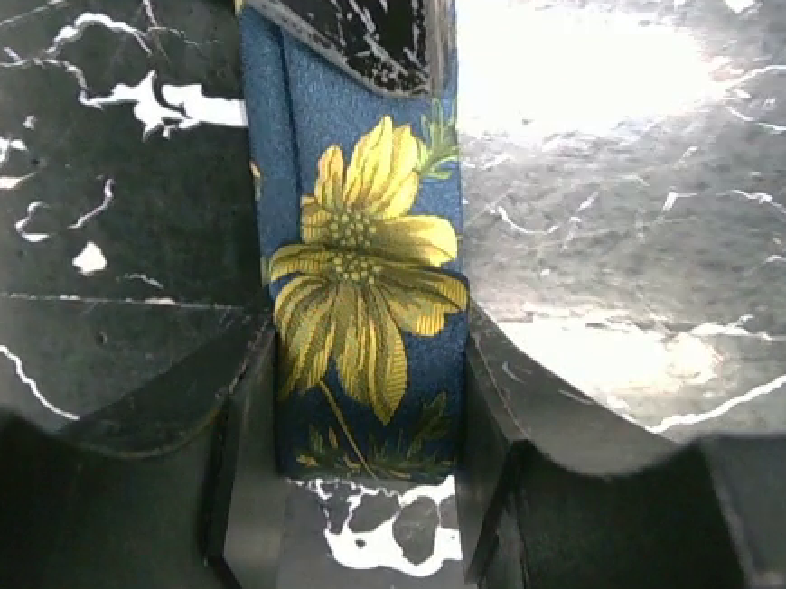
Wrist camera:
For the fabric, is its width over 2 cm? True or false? true
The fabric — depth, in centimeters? 12.4 cm
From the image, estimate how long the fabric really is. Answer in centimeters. 6.9 cm
